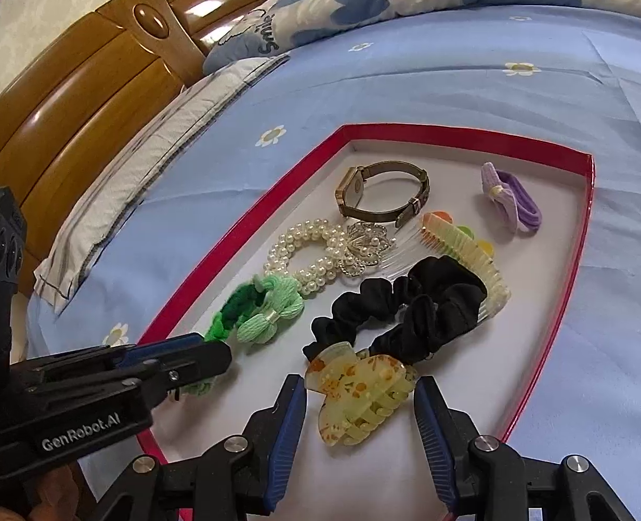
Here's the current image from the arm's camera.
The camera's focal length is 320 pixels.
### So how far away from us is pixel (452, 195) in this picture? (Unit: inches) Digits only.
7.7

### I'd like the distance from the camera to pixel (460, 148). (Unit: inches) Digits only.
8.3

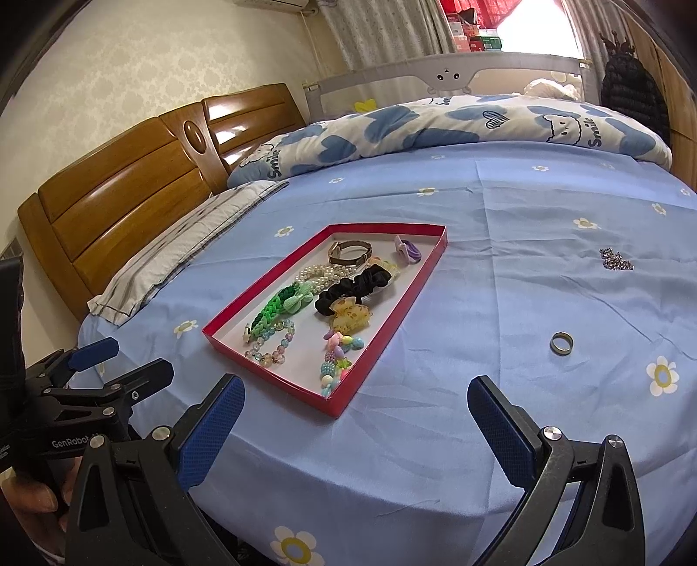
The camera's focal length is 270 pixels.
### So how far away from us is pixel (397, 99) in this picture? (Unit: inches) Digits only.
51.6

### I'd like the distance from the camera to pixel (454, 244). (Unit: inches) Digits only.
13.8

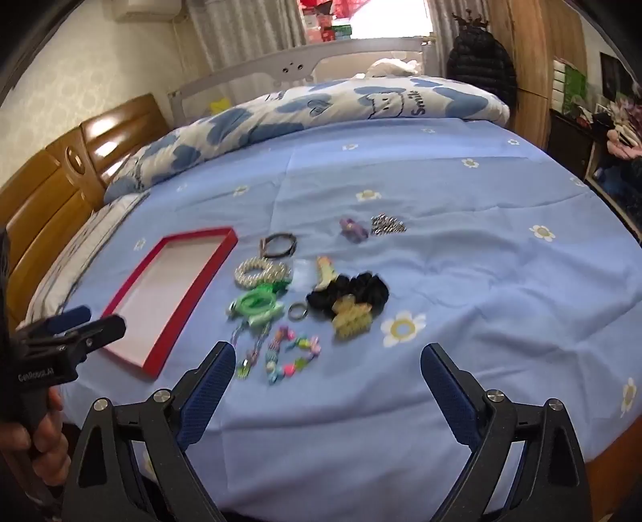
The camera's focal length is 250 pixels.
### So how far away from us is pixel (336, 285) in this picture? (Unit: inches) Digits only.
11.8

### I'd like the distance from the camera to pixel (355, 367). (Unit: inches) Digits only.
8.9

